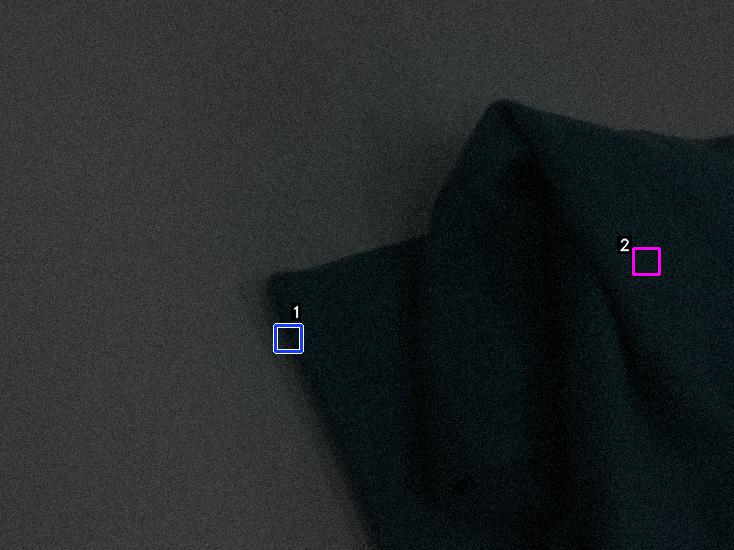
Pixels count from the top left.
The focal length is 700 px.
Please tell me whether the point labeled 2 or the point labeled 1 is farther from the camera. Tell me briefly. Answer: the point labeled 2
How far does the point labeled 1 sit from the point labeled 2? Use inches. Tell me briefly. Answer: Best guess: 5.6 in.
